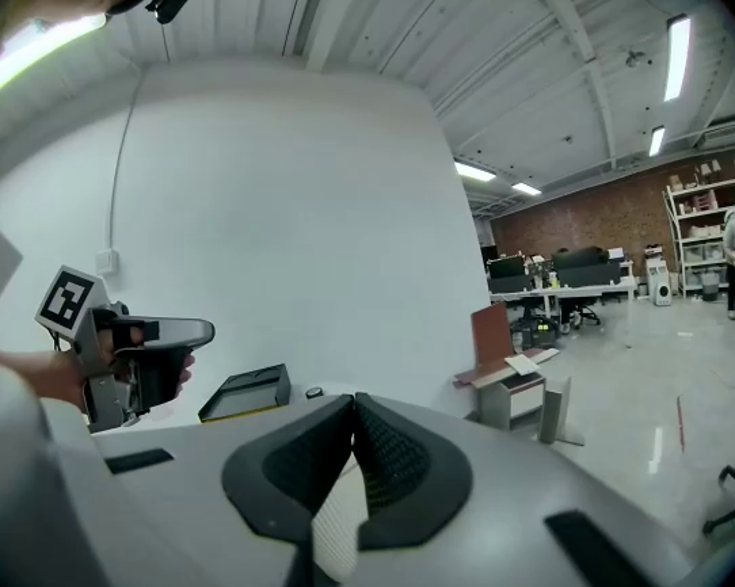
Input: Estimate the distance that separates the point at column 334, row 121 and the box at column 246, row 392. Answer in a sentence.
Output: The distance separating the point at column 334, row 121 and the box at column 246, row 392 is roughly 130.5 centimetres.
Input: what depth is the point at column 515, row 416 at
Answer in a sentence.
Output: The distance between the camera and the point at column 515, row 416 comes out to 80.8 centimetres.
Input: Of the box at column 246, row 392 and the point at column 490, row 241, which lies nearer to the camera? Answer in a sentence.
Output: In the comparison between the box at column 246, row 392 and the point at column 490, row 241, the closer to the camera is the box at column 246, row 392.
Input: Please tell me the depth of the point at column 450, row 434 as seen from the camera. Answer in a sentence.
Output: The point at column 450, row 434 sits 6.5 centimetres from the camera.
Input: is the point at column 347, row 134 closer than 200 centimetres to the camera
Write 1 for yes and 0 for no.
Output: 1
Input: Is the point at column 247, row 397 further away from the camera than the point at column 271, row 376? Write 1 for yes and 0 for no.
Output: 0
